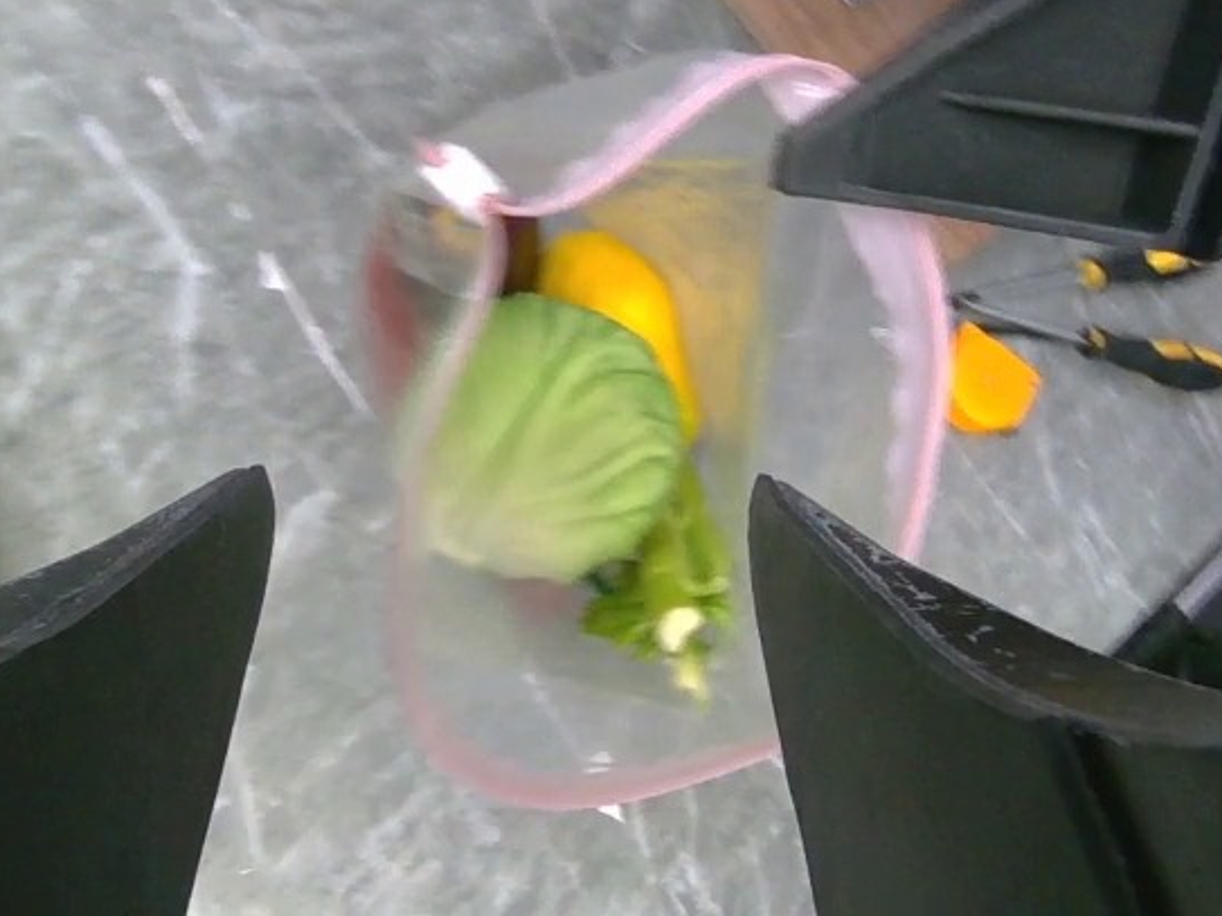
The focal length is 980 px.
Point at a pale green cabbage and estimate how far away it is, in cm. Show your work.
Location: (556, 455)
Endpoints: (517, 577), (604, 319)
Size in pixels = sqrt((604 - 517)**2 + (577 - 319)**2) = 272 px
Actual size ~ 8.8 cm
Distance from the camera = focal length * actual size / size in pixels = 980 * 8.8 / 272 = 31.7 cm
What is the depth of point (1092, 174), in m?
0.202
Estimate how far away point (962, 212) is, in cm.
20.4
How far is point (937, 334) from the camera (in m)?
0.221
